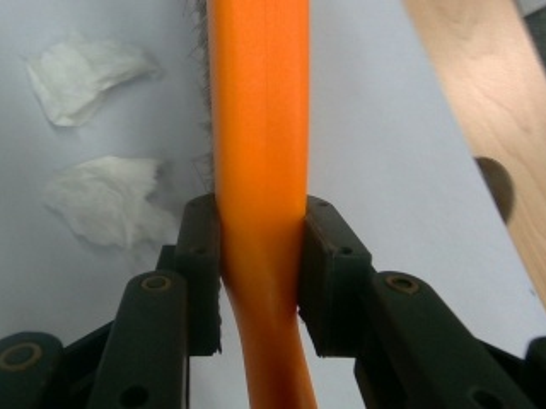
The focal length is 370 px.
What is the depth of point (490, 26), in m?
0.227
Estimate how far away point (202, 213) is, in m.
0.095
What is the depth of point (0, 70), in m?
0.141
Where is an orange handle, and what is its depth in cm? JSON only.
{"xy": [256, 28], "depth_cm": 7.8}
